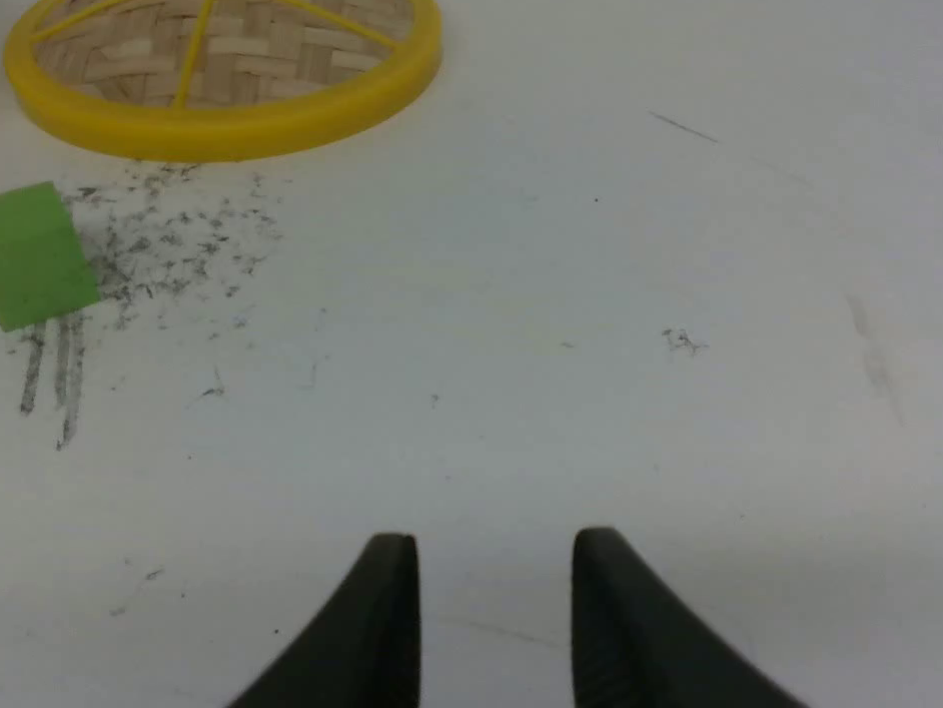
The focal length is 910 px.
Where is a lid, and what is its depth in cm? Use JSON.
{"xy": [226, 76], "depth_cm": 41.7}
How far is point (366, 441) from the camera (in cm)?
28.6
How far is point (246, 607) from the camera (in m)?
0.243
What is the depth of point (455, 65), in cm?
47.7
